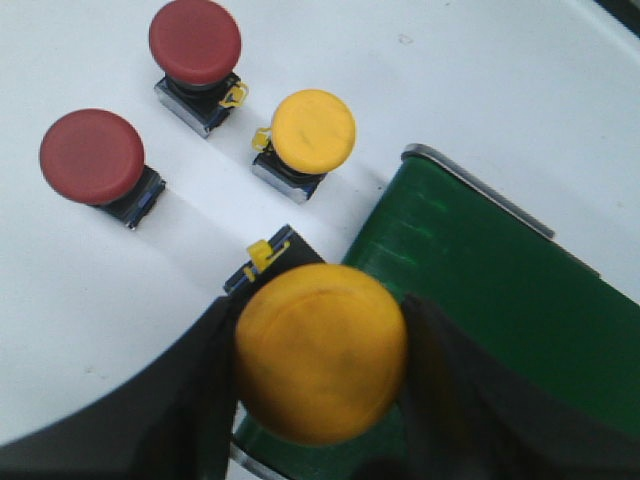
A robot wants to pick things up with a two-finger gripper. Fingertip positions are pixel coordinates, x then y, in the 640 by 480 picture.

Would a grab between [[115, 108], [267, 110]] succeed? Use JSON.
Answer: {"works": false, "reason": "slips"}

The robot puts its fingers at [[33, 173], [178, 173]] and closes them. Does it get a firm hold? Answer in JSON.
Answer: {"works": true}

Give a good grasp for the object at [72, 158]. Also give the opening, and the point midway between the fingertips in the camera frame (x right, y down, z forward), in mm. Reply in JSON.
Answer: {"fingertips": [[49, 216], [163, 132]], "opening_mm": 62, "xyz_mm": [-96, -20, 224]}

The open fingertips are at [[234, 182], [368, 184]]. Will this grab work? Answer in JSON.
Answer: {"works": true}

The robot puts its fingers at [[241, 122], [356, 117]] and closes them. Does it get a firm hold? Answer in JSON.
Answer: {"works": true}

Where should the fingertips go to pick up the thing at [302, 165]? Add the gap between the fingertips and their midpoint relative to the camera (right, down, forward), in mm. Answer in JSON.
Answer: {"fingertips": [[250, 115], [355, 180]], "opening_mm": 61, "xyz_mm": [-9, -35, 247]}

